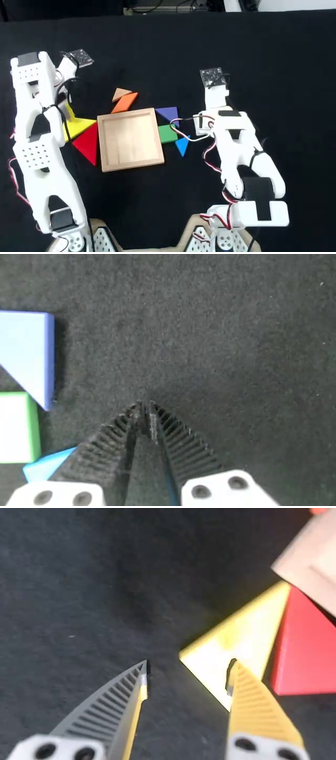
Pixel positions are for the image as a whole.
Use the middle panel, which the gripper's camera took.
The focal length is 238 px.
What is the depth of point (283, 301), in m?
0.124
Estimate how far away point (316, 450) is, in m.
0.134
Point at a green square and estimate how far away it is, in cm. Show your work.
Location: (18, 427)
Endpoints: (20, 391), (20, 463)
Size in the image = 463 - 391 = 72 px
Physical size ≈ 3.6 cm
Depth = focal length · physical size / size in the image = 238 · 3.6 / 72 = 11.9 cm
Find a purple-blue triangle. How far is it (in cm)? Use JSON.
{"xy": [29, 353], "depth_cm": 11.7}
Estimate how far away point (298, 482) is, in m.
0.136
